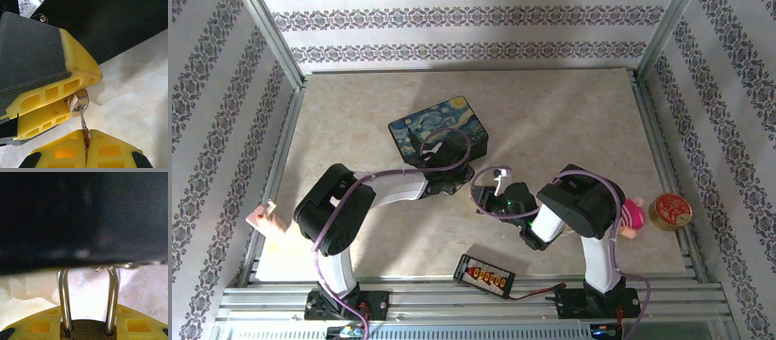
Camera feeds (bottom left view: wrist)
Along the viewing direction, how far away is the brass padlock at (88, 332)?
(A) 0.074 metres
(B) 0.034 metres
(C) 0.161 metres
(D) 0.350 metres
A
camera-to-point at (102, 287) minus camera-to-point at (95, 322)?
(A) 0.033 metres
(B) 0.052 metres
B
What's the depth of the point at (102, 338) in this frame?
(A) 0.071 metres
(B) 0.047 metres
A
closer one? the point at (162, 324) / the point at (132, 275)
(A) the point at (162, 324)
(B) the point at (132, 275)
A
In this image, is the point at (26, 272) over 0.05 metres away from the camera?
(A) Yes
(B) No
A
